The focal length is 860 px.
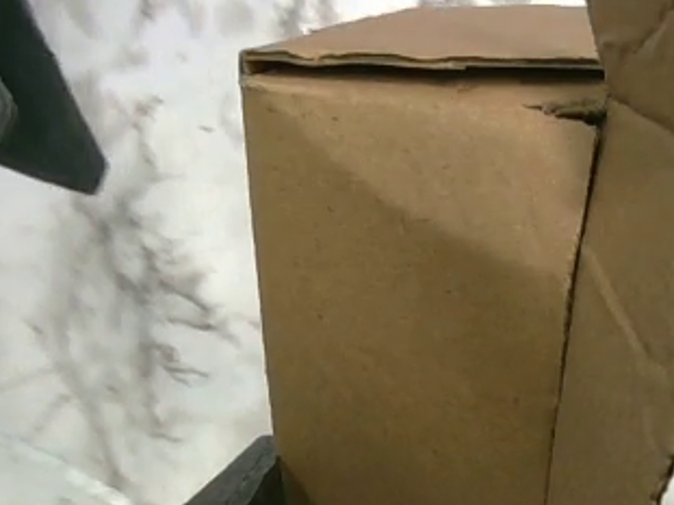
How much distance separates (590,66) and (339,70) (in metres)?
0.03

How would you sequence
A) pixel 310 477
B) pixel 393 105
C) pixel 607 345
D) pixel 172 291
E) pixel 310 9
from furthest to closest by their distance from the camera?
1. pixel 310 9
2. pixel 172 291
3. pixel 310 477
4. pixel 393 105
5. pixel 607 345

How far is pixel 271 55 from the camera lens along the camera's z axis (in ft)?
0.38

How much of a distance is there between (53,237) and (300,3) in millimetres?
193

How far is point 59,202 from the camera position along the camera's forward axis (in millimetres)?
459

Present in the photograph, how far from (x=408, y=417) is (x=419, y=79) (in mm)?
43

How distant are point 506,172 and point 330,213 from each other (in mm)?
27

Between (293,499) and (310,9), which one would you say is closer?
(293,499)

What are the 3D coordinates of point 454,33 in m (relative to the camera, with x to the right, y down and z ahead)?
(0.017, -0.031, 0.126)

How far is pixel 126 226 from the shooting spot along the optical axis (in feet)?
1.46

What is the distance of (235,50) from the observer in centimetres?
50.1

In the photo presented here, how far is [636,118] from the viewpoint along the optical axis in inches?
3.07

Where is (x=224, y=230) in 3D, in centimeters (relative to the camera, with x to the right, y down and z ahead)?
(-5.4, -1.0, 43.6)

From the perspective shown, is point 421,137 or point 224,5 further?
point 224,5

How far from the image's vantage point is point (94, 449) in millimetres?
382

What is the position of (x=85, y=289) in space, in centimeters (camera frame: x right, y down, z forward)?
(-11.9, 1.9, 42.8)

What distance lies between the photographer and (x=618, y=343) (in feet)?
0.26

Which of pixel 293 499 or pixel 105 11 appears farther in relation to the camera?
pixel 105 11

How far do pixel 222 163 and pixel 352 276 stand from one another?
1.165 ft

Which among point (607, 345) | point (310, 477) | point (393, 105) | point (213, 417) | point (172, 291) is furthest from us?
point (172, 291)

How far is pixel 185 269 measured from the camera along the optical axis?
1.400 ft

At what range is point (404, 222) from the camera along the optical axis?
0.10 meters

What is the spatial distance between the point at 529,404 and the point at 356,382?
0.088 ft
